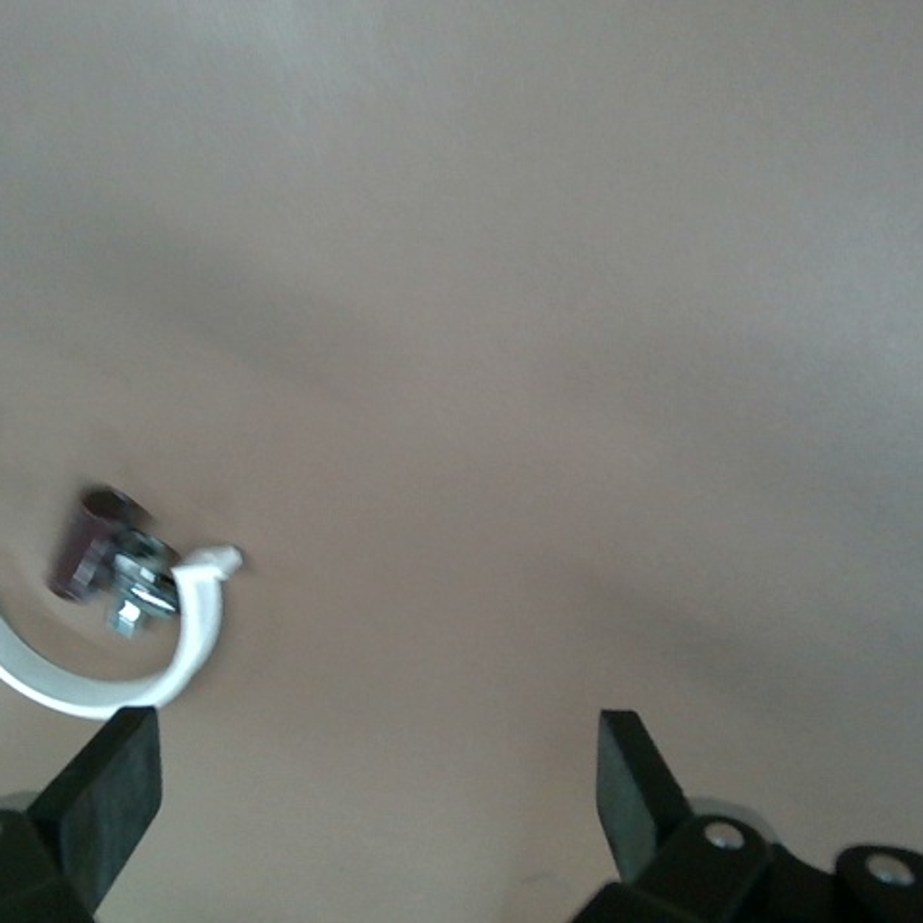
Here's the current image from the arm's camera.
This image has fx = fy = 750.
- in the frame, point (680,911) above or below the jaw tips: below
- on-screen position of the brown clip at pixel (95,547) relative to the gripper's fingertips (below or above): above
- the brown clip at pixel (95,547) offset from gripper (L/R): left by 16.6 centimetres
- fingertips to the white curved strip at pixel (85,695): 35.5 centimetres
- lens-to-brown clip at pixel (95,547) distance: 39.6 centimetres
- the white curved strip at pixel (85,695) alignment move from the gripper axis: left by 19.7 centimetres / down by 10.0 centimetres
